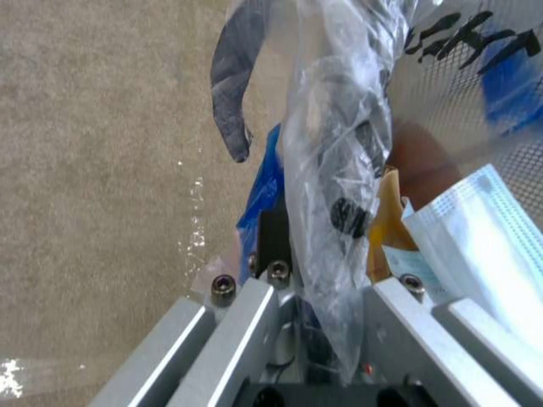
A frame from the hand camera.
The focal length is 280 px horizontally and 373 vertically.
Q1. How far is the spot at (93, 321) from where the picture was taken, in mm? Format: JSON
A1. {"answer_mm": 383}

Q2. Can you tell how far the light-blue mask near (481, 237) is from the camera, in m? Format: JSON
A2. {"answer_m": 0.144}

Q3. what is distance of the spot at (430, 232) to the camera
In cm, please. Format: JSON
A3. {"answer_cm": 15.6}

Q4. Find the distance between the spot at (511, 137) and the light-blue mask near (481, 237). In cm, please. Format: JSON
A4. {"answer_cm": 6.2}

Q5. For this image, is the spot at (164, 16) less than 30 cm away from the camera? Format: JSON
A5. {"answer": false}

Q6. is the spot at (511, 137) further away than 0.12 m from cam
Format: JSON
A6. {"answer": true}

